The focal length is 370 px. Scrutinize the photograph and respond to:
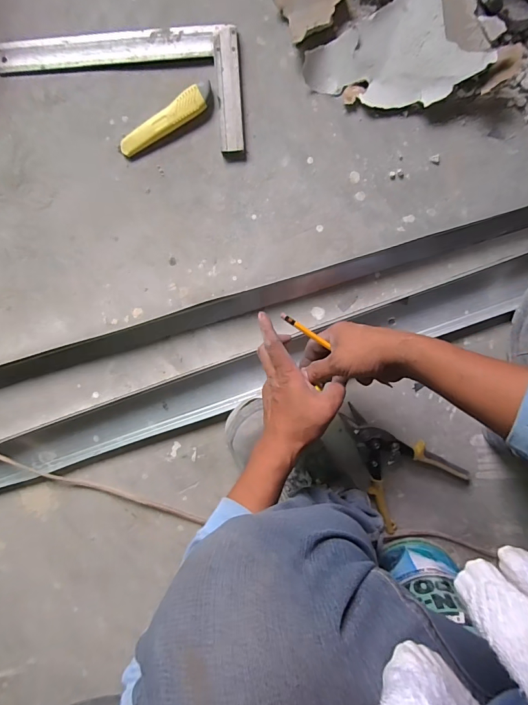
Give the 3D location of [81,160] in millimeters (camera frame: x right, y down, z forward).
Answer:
(-271, -285, 545)

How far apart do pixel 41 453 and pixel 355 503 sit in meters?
0.54

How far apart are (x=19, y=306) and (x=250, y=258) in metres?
0.38

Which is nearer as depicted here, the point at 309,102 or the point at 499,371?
the point at 499,371

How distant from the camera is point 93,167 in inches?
21.46

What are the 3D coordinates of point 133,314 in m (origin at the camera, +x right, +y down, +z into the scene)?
(-0.207, -0.060, 0.584)

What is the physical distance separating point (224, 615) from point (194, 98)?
1.932 ft

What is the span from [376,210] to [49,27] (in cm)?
53.1

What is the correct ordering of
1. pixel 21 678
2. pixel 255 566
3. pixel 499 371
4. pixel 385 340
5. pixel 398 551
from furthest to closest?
pixel 21 678 → pixel 398 551 → pixel 385 340 → pixel 499 371 → pixel 255 566

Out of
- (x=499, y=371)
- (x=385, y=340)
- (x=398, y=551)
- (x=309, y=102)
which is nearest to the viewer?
(x=499, y=371)

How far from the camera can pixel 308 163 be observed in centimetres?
54.1

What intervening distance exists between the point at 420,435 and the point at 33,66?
807 millimetres

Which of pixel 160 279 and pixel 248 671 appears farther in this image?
pixel 160 279

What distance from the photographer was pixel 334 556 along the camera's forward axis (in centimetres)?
22.9

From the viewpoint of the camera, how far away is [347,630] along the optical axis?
177mm

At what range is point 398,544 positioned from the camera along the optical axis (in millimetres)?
633

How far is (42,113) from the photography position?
53.7 centimetres

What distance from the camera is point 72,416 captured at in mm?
618

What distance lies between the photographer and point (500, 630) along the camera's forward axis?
0.18 m

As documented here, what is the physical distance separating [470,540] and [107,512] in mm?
631

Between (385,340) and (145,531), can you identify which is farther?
(145,531)

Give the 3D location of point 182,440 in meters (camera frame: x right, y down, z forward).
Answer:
(-0.137, 0.148, 0.623)

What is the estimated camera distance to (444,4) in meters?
0.46
